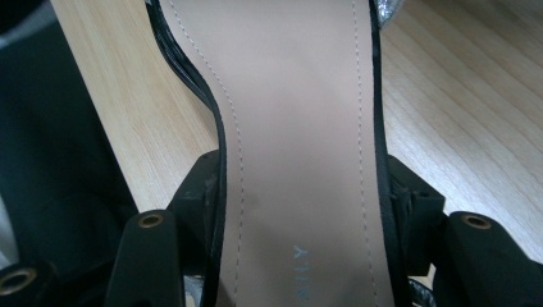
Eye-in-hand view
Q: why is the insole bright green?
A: It isn't green, it's a tan or pinkish-beige colour.
Q: depth from camera for the tan insole at (295, 115)
A: 3.3 inches.
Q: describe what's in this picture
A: A close view of a tan shoe insole with stitching near both edges and faint lettering, between black gripper jaws over a light wood-grain table, with dark material at the left.
Q: The tan insole at (295, 115) and pixel (361, 62): distance?
A: 1.1 inches.
Q: How far away from the viewer does pixel (228, 82) sit?
A: 3.4 inches.
Q: Checking: how far is pixel (361, 62) from my camera right now?
A: 3.4 inches.
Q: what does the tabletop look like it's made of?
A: Light wood or wood laminate
